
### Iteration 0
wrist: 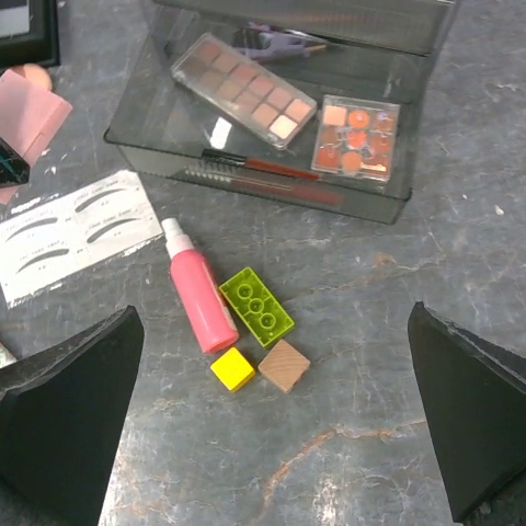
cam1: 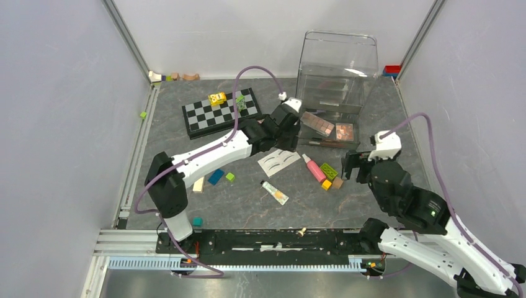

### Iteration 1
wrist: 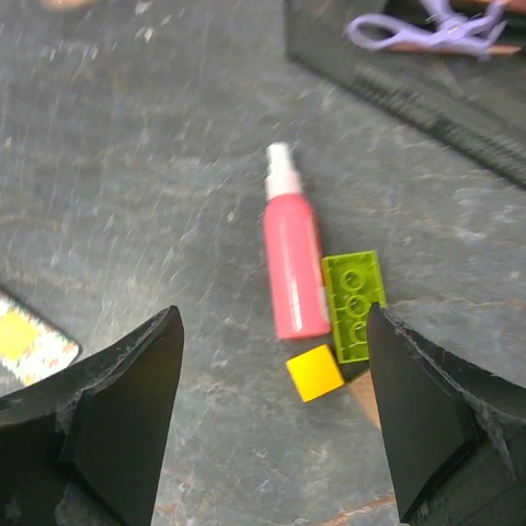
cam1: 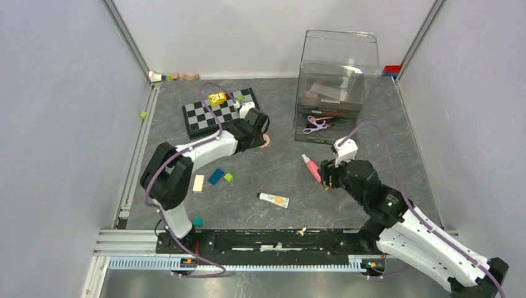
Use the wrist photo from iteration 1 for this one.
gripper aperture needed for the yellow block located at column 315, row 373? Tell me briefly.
Somewhere near 2.7cm.
